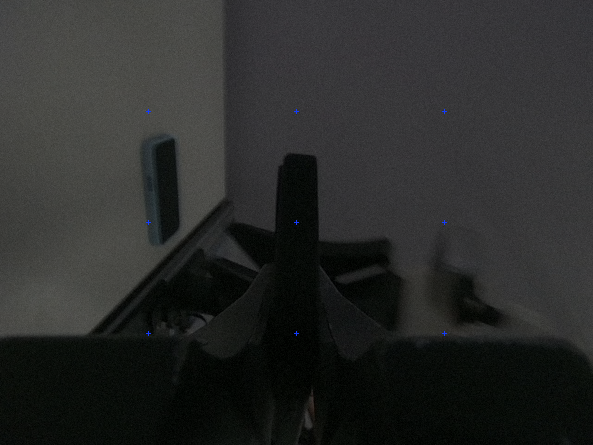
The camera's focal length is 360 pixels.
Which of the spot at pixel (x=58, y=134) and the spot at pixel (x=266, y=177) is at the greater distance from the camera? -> spot at pixel (x=266, y=177)
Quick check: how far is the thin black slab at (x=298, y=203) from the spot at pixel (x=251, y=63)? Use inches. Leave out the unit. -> 27.9
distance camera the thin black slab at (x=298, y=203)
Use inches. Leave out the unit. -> 4.4
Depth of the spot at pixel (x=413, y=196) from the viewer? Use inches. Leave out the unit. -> 31.3
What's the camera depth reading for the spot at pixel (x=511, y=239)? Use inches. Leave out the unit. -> 31.5
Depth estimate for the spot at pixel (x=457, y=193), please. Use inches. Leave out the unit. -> 30.5
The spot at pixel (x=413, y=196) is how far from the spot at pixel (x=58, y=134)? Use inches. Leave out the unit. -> 26.1
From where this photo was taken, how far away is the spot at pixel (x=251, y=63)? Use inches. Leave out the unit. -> 28.9
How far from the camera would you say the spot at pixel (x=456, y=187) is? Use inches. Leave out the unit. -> 30.3
